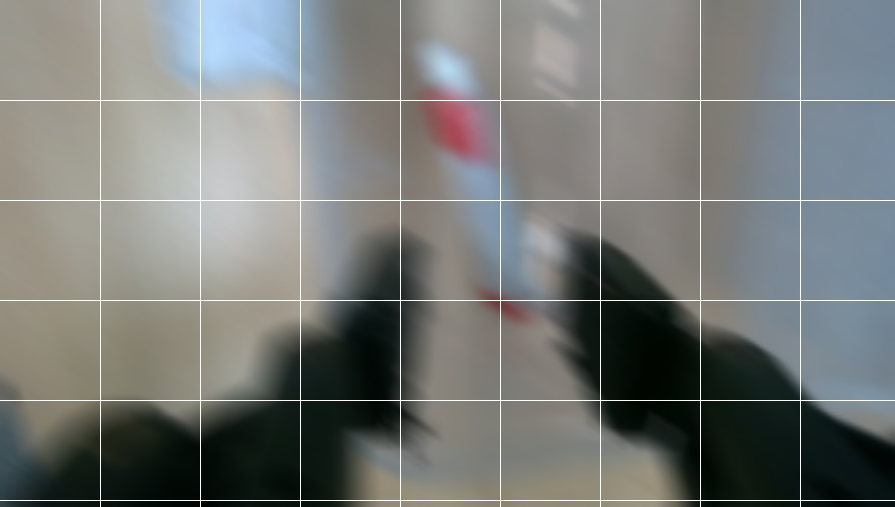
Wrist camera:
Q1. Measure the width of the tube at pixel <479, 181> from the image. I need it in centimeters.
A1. Around 2.4 cm

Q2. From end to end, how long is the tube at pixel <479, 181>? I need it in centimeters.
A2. Around 13.3 cm

